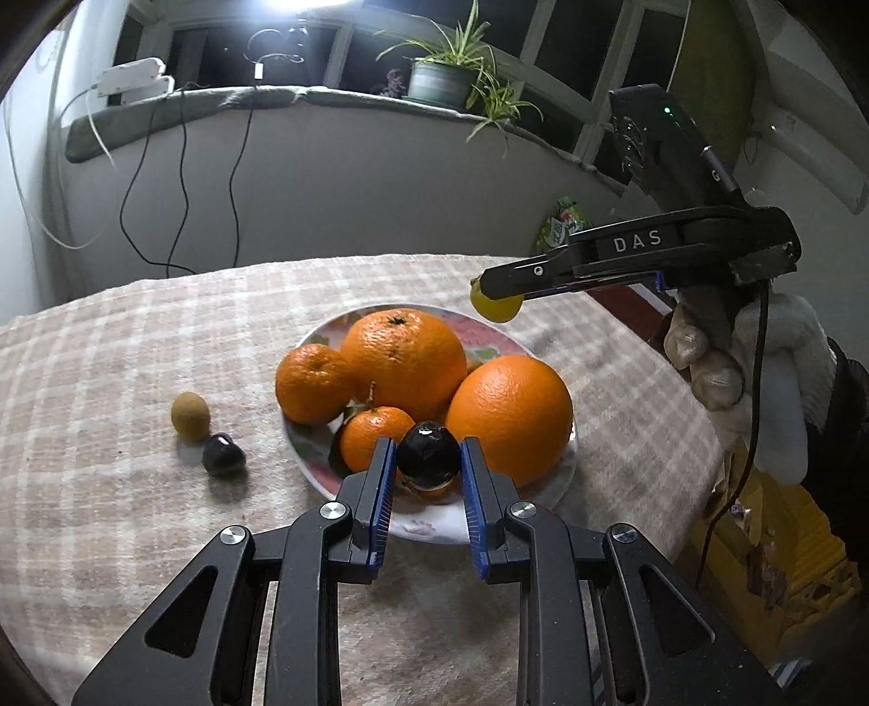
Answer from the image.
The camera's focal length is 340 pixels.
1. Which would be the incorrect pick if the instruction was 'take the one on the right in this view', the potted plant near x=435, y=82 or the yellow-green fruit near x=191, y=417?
The yellow-green fruit.
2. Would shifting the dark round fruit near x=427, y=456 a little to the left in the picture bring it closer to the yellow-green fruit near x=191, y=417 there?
Yes.
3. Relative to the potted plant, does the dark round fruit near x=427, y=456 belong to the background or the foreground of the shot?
The foreground.
